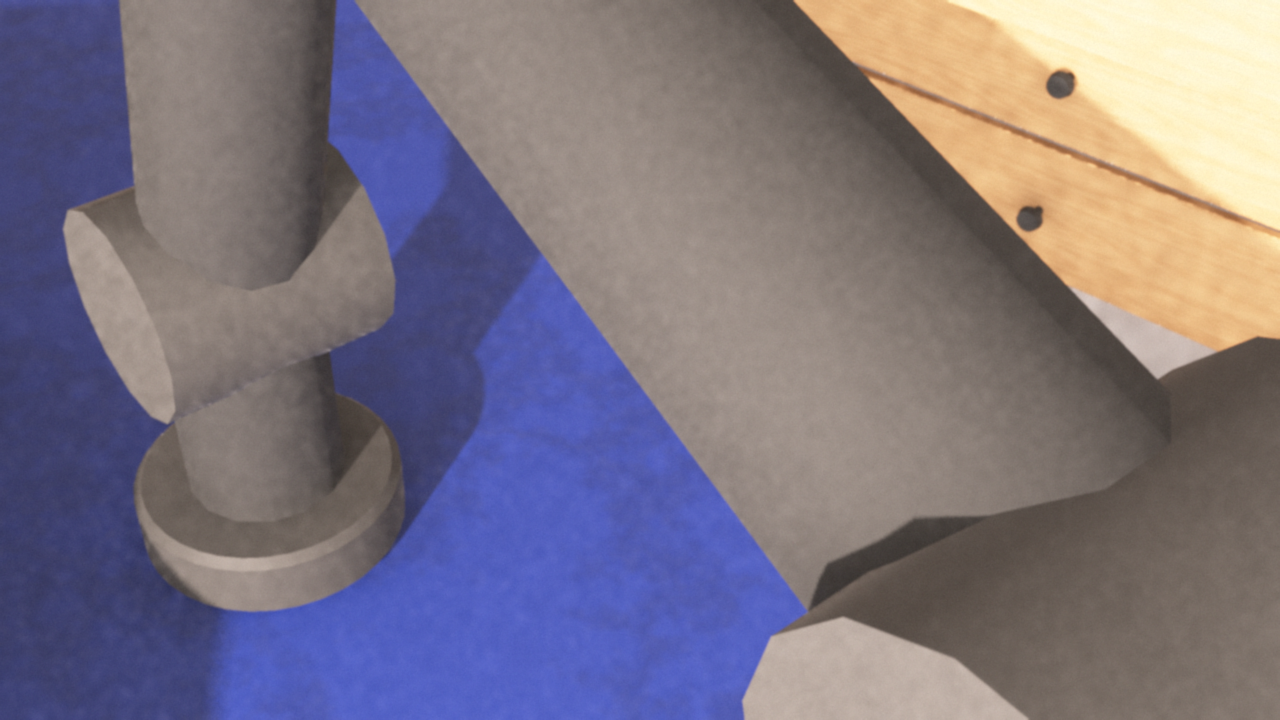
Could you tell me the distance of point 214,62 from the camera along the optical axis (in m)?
0.51

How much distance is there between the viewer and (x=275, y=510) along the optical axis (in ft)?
2.27

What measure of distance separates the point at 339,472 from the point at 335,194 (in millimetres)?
150

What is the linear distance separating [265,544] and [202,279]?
14.5 centimetres

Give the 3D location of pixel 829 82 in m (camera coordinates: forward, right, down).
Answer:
(0.280, 0.035, -0.051)

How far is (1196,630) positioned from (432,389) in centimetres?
64.3

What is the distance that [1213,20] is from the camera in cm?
127.7

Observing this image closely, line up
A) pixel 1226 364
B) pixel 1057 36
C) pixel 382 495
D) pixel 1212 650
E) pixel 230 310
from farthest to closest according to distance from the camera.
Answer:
pixel 1057 36, pixel 382 495, pixel 230 310, pixel 1226 364, pixel 1212 650

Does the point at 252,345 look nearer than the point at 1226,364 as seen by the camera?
No

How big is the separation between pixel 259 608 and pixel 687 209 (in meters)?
0.48

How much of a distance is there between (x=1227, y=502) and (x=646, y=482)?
0.56m

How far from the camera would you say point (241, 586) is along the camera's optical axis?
26.96 inches

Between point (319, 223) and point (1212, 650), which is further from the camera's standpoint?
point (319, 223)

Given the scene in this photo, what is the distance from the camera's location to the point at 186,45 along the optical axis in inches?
19.79

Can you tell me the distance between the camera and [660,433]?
798 millimetres

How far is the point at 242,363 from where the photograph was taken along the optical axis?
618mm

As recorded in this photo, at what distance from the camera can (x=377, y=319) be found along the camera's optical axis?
0.66m

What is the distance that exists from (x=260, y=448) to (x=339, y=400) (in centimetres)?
9.6

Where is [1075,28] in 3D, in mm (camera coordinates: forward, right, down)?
(1362, 386, -294)

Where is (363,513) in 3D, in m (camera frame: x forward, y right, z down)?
(0.701, -0.126, 0.070)

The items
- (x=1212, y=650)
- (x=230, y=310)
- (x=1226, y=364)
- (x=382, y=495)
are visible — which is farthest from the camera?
(x=382, y=495)

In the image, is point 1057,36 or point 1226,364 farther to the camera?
point 1057,36

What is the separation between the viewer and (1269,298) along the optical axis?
1.48 metres
